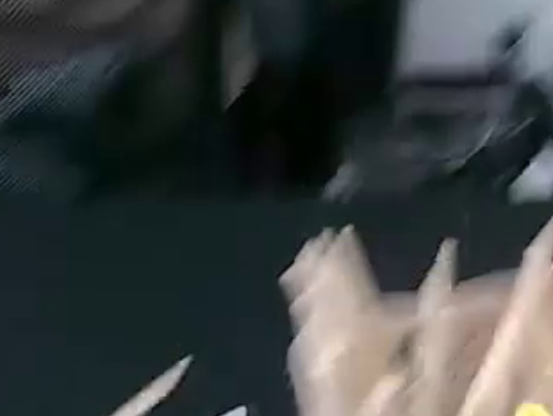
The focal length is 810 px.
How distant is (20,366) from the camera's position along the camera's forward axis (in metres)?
0.40

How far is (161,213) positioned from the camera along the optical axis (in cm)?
47.1

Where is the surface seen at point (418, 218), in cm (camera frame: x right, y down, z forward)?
(8.3, 0.6, 47.2)

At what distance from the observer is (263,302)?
42.7cm

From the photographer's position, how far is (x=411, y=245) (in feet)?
1.50

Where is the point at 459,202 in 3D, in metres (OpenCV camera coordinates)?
(0.109, -0.003, 0.483)

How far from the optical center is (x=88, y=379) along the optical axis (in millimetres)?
394

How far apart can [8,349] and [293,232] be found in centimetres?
16.4

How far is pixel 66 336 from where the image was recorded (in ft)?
1.35

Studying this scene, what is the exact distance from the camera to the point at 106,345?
1.337ft

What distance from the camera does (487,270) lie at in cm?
44.5

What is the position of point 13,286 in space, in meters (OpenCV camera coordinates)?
(-0.139, 0.042, 0.434)

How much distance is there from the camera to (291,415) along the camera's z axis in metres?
0.38
